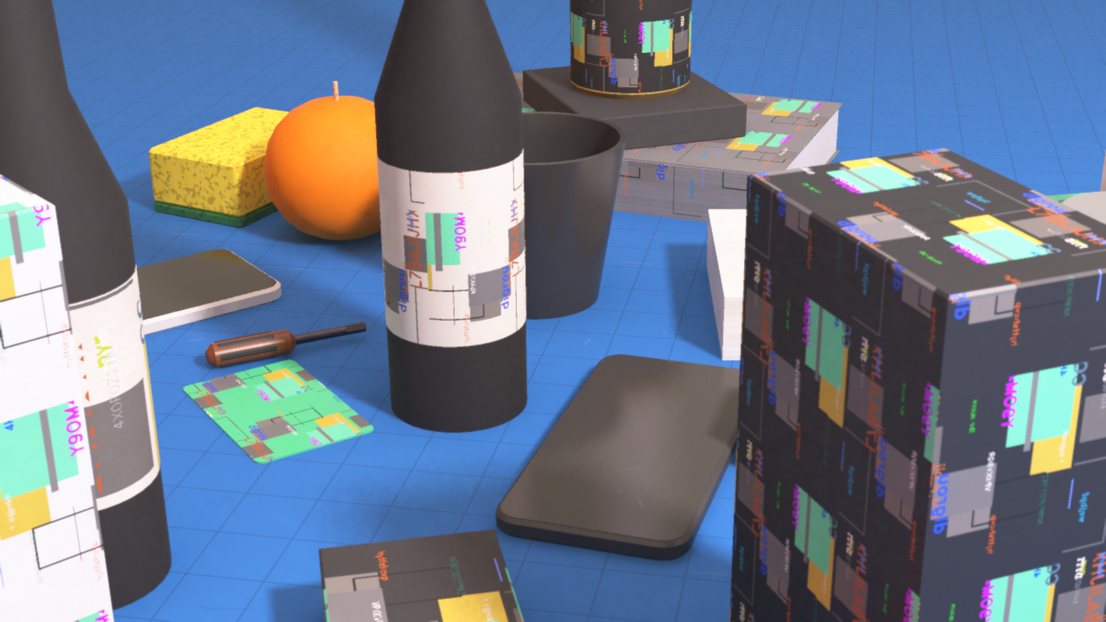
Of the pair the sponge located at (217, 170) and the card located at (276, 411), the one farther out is the sponge.
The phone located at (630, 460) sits 0.622 m from the camera.
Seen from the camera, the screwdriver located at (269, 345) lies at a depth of 0.727 m.
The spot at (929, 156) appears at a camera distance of 0.448 m.
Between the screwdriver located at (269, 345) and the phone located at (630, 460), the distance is 0.198 m.
